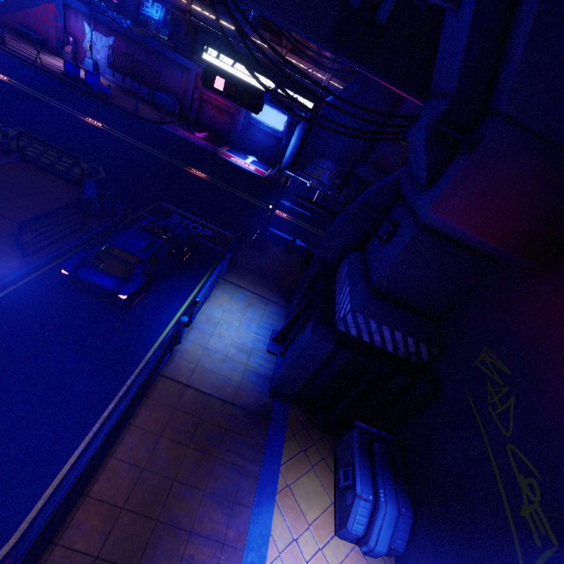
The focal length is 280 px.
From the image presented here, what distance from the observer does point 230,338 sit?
956cm

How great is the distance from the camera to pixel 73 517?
16.6 feet

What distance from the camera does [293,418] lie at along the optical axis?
830 centimetres

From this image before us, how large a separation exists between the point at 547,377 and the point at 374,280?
3679 millimetres

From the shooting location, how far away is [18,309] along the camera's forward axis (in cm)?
759

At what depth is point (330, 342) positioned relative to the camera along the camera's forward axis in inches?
283

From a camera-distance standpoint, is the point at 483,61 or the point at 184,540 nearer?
the point at 483,61

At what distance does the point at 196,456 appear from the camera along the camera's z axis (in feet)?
21.5

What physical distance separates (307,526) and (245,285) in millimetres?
8080

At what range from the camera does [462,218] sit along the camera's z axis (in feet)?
18.1

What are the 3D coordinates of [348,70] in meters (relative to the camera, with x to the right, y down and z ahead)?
(6.90, -21.88, 29.23)

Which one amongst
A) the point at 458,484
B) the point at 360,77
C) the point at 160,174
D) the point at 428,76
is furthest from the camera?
the point at 360,77

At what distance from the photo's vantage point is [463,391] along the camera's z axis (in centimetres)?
684

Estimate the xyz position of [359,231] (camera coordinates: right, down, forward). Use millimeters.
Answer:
(2601, -1690, 9406)

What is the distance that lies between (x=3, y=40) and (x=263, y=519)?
35718 mm

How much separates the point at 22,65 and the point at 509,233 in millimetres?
32609

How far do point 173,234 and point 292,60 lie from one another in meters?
27.8

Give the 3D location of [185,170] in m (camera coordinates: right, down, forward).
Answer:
(-6.52, -7.54, 19.06)

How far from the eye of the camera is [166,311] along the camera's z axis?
9578 mm

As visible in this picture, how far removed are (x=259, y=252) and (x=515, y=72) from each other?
1146 cm

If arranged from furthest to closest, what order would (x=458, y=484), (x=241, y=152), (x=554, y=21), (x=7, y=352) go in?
(x=241, y=152) → (x=7, y=352) → (x=458, y=484) → (x=554, y=21)

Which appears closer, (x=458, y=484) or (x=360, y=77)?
(x=458, y=484)

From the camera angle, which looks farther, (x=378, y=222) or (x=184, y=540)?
(x=378, y=222)
